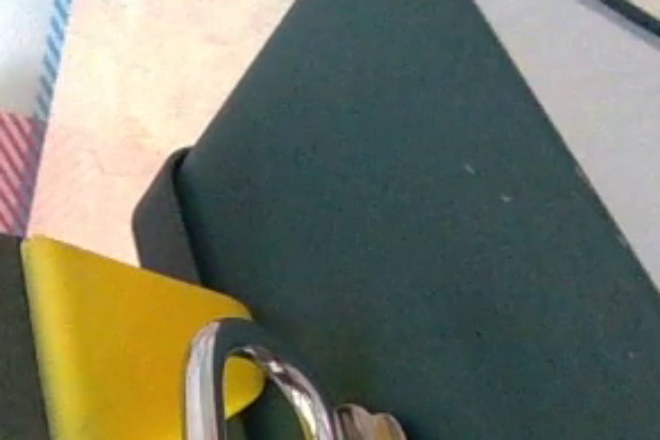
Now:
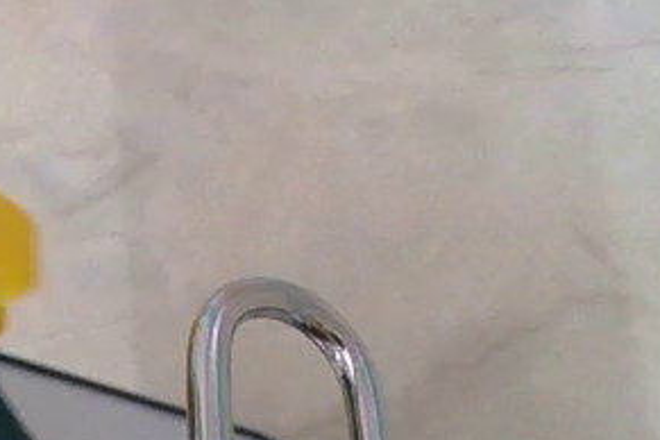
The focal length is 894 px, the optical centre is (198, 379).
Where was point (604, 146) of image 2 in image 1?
out of view
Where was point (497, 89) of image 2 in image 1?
out of view
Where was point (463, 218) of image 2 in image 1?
out of view
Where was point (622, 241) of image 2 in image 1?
out of view
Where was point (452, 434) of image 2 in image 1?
out of view
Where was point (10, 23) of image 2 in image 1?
out of view
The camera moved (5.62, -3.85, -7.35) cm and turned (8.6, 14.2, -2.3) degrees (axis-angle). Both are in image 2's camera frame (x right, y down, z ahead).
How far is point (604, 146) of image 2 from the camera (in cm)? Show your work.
In image 1: out of view, so can't triangulate
Depth ≈ 24.2 cm
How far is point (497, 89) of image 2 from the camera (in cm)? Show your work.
In image 1: out of view, so can't triangulate
Depth ≈ 26.7 cm
